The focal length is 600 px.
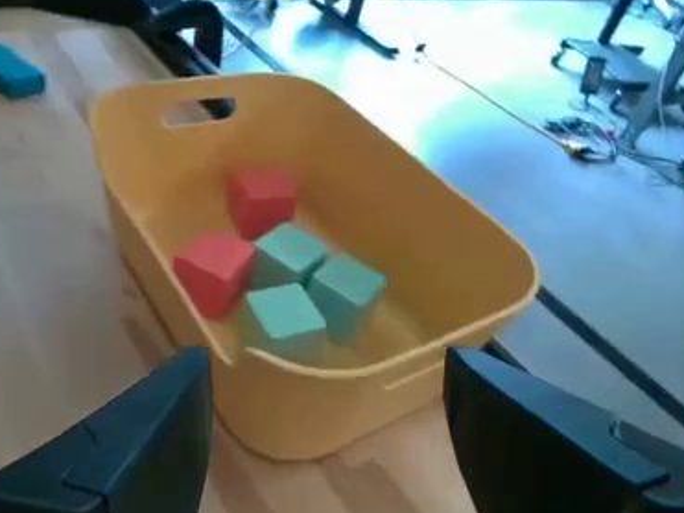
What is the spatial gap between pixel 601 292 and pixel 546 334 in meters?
0.344

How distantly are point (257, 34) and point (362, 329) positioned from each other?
9.295ft

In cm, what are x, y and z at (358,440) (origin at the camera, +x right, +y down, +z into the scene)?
(0.7, 8.3, 27.2)

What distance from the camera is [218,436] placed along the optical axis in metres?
0.254

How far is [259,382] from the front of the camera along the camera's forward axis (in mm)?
209

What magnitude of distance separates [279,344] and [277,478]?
0.056m

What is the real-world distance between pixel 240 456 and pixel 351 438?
0.048 m

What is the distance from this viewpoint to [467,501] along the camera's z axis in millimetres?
264

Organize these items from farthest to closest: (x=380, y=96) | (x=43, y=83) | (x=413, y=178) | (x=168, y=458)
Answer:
(x=380, y=96) → (x=43, y=83) → (x=413, y=178) → (x=168, y=458)

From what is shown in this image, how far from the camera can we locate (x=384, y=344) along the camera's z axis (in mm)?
316

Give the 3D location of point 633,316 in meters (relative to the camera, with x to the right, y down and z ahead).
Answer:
(0.858, 0.180, 1.876)

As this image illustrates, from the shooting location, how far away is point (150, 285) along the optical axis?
0.938 feet

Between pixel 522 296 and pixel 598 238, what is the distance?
208.8cm

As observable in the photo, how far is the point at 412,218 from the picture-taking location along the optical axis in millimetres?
309

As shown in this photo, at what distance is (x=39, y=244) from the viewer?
0.312 meters

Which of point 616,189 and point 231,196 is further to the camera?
point 616,189

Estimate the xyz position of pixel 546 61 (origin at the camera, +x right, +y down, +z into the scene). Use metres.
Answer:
(1.126, -1.081, 3.492)

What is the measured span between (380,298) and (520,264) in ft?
0.288

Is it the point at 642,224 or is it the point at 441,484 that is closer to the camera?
the point at 441,484

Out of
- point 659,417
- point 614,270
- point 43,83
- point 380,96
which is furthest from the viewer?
point 380,96

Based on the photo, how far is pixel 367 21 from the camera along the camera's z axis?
3326mm

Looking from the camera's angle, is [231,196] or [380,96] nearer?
[231,196]

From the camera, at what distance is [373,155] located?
0.327 metres
